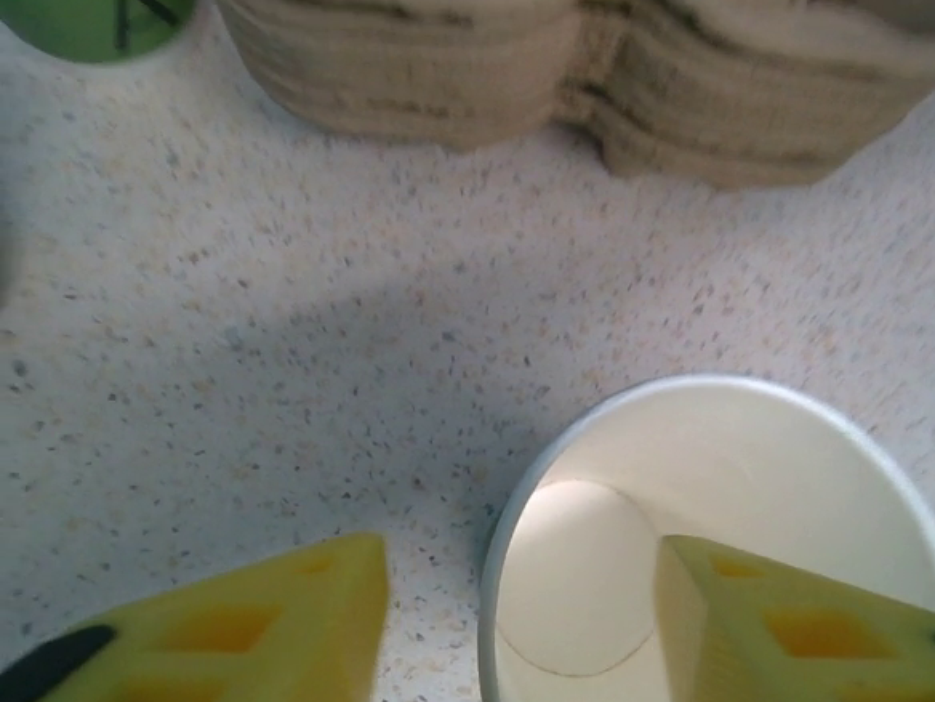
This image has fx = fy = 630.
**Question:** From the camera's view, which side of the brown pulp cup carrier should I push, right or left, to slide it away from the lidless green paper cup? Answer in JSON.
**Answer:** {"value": "left"}

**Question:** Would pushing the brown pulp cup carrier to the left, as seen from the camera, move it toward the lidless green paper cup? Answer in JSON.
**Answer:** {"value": "yes"}

